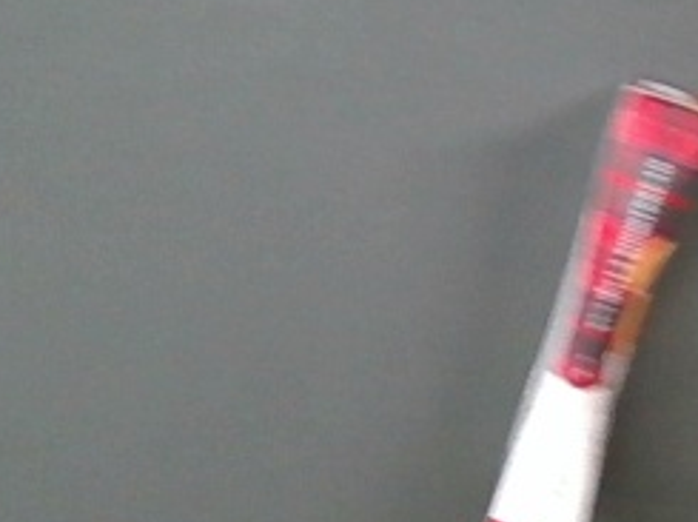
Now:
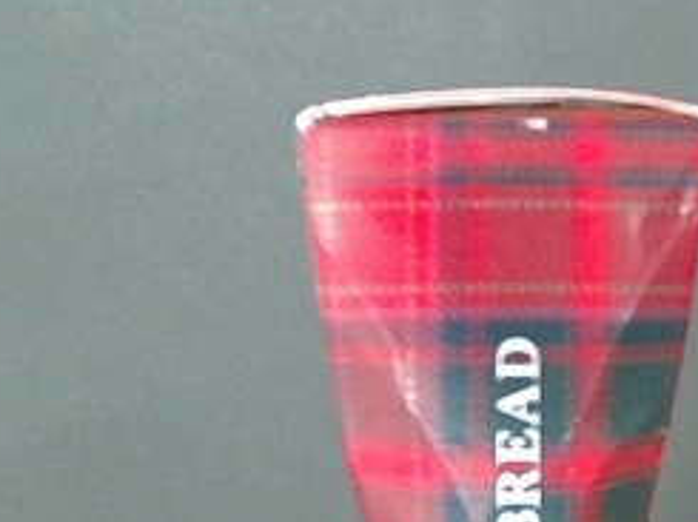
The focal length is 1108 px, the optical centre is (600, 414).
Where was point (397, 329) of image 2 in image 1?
moved
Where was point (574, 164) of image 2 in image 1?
moved
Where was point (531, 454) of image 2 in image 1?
moved
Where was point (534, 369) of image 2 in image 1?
moved
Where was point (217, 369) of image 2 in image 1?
out of view
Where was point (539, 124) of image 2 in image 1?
moved
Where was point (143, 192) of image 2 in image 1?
out of view
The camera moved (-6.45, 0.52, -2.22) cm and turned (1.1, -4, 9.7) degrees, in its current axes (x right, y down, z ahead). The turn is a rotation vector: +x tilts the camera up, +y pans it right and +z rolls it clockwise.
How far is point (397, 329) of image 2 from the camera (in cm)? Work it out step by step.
Same point in image 1: it moved, so can't triangulate
Estimated depth ≈ 11.1 cm
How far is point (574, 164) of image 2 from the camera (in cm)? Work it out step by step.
Same point in image 1: it moved, so can't triangulate
Estimated depth ≈ 10.7 cm
